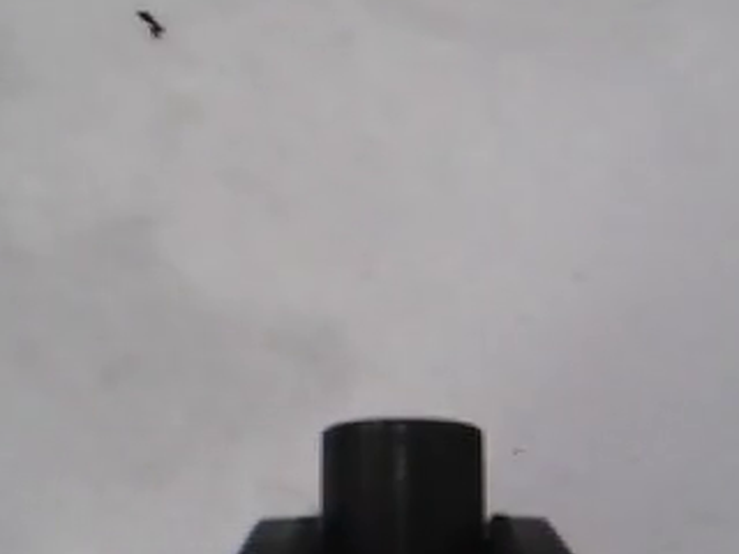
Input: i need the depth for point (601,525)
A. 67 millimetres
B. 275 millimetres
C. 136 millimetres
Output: B
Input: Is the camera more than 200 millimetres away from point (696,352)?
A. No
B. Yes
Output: B
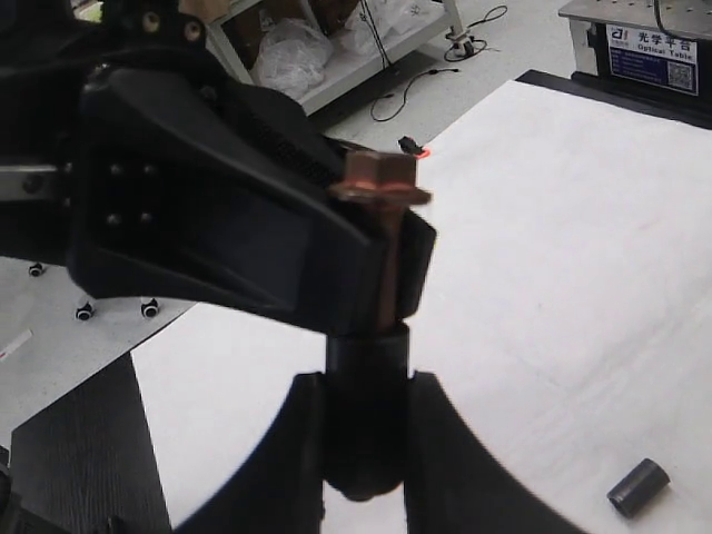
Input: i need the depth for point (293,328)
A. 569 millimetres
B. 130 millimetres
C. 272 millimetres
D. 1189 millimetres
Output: A
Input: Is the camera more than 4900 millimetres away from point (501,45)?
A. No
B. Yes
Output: A
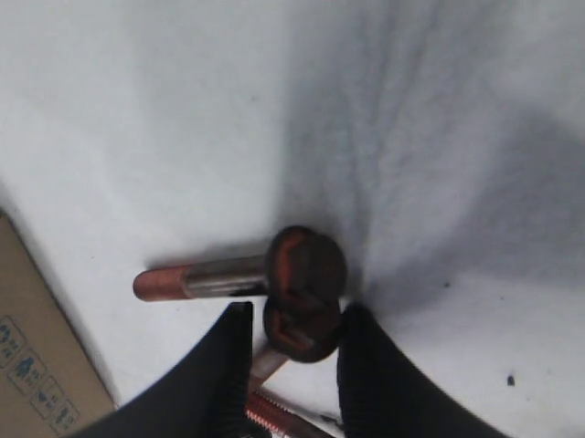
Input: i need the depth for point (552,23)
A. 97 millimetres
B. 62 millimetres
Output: B
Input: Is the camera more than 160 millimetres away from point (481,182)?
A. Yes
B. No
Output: B
